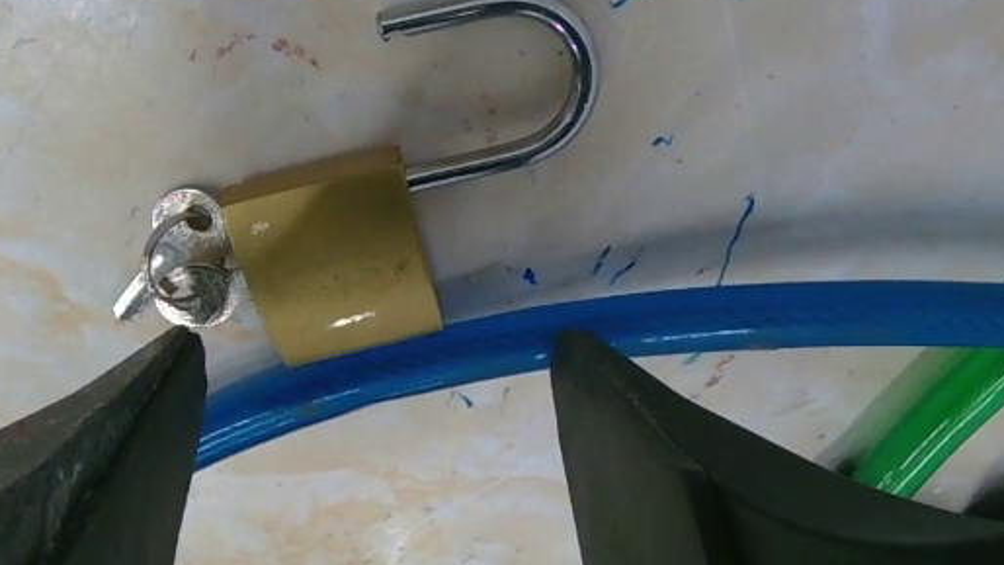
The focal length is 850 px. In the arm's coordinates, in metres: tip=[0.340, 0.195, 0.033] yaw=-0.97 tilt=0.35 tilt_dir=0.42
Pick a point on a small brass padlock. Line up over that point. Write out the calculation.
Small brass padlock: at (317, 225)
Spot straight below the gripper: (383, 327)
Error right in the image ≈ -0.011 m
Error up in the image ≈ 0.021 m
Image right, in the arm's axes = (cos(yaw), sin(yaw)) = (cos(-0.97), sin(-0.97)) = (0.565, -0.825)
Image up, in the arm's axes = (-sin(yaw), cos(yaw)) = (0.825, 0.565)
Move = error right * image right + error up * image up = -0.011 * (0.565, -0.825) + 0.021 * (0.825, 0.565) = (0.011, 0.021) m
Goal = tip + move = (0.340, 0.195) + (0.011, 0.021) = (0.351, 0.216) m
Distance to move = sqrt(0.011^2 + 0.021^2) = 0.024 m
Lined up before moving (within 0.02 m)? 0.024 >= 0.02, so no
